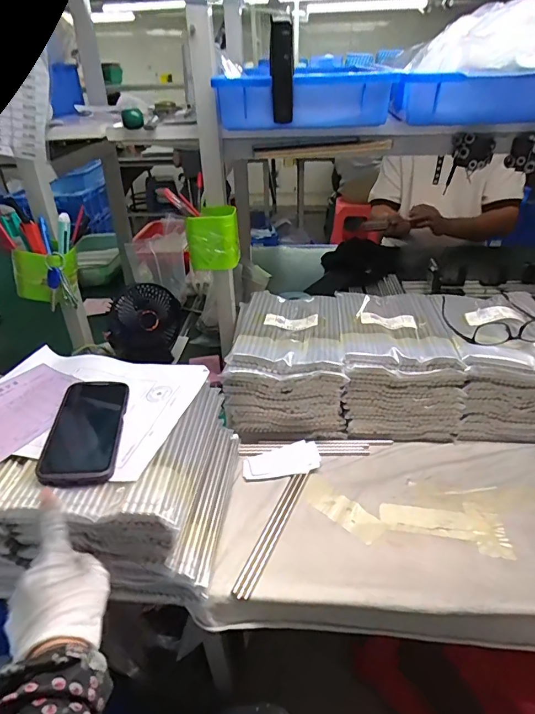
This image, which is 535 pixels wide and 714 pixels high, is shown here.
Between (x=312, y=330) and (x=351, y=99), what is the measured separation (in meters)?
0.333

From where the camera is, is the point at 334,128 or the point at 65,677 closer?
the point at 65,677

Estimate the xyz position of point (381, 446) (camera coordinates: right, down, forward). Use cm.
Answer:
(19.3, 15.0, 73.2)

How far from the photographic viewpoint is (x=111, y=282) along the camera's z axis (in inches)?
50.62

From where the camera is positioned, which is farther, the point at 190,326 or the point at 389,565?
the point at 190,326

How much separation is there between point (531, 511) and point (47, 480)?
63.4 centimetres

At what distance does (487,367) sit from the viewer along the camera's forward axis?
64.9 centimetres

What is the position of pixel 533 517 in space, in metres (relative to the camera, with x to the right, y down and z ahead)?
(0.374, 0.226, 0.609)

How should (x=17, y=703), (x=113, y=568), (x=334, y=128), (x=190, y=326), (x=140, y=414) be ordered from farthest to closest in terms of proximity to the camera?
(x=190, y=326) > (x=334, y=128) > (x=140, y=414) > (x=113, y=568) > (x=17, y=703)

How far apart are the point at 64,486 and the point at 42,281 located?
1.246 feet

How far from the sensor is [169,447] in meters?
0.505

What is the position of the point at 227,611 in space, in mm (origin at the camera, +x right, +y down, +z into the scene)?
(-50, 316, 538)

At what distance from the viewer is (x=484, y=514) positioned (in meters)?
0.617

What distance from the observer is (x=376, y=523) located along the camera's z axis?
2.008 ft

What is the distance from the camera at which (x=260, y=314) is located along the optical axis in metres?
0.806

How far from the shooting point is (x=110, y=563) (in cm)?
46.8

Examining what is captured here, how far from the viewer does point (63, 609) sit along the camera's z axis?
341 millimetres

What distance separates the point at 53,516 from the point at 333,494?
0.388 m

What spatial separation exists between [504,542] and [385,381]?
0.876ft

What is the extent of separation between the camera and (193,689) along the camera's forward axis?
92.4 centimetres

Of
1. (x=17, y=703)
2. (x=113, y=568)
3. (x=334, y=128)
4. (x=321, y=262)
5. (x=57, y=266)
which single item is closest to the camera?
(x=17, y=703)

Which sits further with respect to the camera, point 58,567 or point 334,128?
point 334,128

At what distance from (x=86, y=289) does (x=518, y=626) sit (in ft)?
3.996
